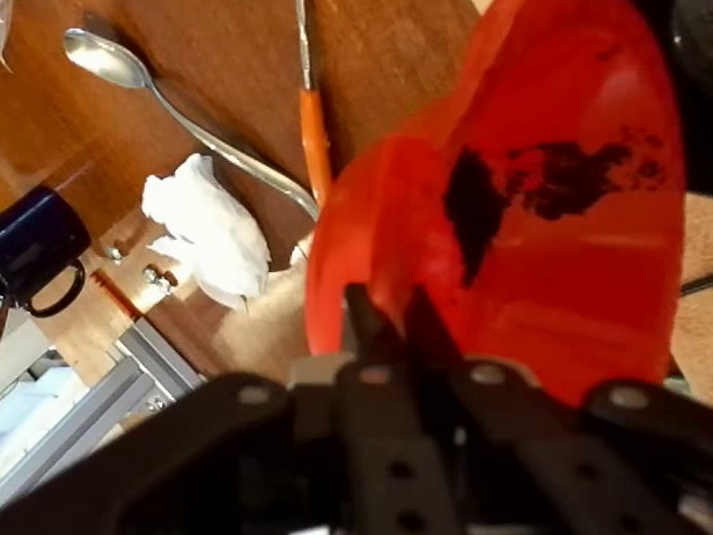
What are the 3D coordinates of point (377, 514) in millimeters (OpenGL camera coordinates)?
(2, -26, -91)

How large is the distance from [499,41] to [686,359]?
273 millimetres

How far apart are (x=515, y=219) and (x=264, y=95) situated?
11.75 inches

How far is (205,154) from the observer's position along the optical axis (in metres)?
0.57

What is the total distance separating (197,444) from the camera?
106 mm

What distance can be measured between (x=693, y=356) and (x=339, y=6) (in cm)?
22.4

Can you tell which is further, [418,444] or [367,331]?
[367,331]

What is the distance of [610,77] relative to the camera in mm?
208

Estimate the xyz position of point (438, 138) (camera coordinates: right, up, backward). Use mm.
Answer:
(15, 25, -169)

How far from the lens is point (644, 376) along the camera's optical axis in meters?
0.21

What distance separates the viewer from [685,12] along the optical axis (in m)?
0.29

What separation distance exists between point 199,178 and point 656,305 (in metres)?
0.40

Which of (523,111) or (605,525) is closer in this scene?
(605,525)

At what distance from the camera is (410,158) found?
0.558 ft

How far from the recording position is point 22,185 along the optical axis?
2.784 ft

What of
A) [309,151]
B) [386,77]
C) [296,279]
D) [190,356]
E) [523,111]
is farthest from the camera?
[190,356]

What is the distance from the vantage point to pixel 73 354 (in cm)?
115.1

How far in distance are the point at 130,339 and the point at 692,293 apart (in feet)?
2.07

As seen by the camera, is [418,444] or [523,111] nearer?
[418,444]

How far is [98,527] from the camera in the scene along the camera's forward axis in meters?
0.09

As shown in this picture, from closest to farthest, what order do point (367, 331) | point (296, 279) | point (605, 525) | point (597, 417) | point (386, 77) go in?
point (605, 525) → point (597, 417) → point (367, 331) → point (386, 77) → point (296, 279)

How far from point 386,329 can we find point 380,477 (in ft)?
0.17

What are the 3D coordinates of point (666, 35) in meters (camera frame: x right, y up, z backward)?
(0.101, 0.077, -0.299)
